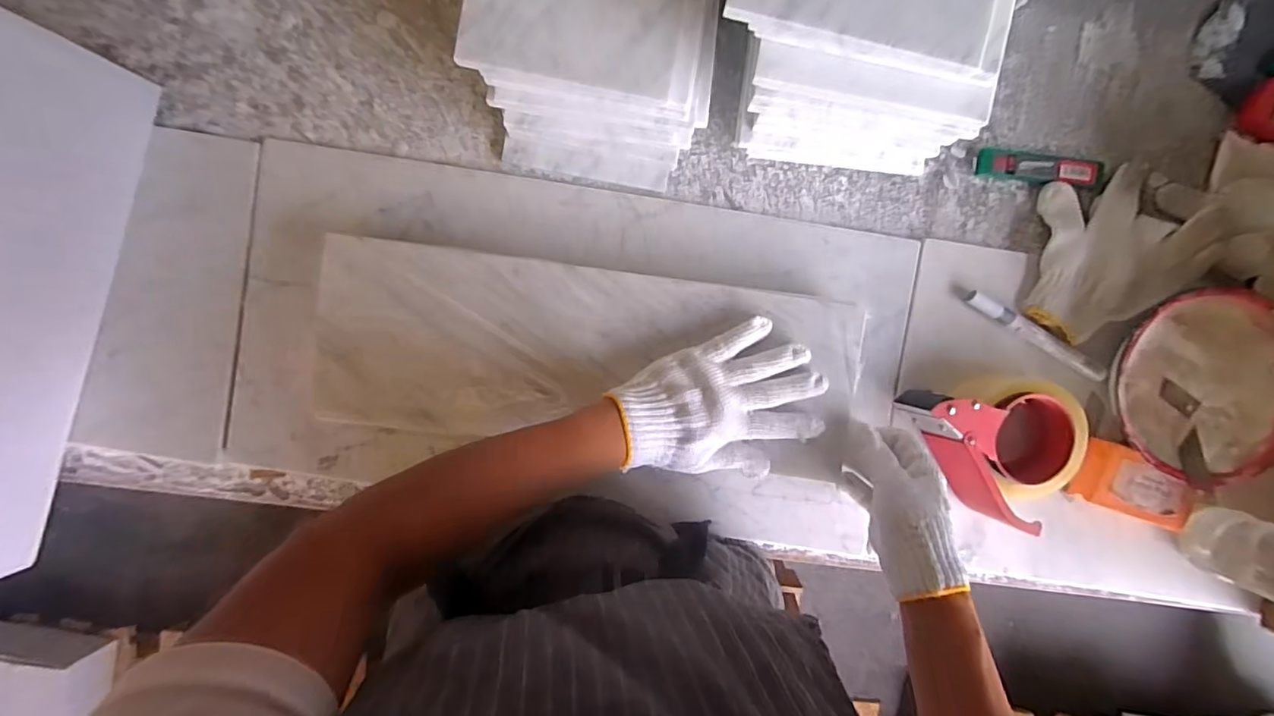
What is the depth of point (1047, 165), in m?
0.495
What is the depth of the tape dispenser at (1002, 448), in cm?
47.6
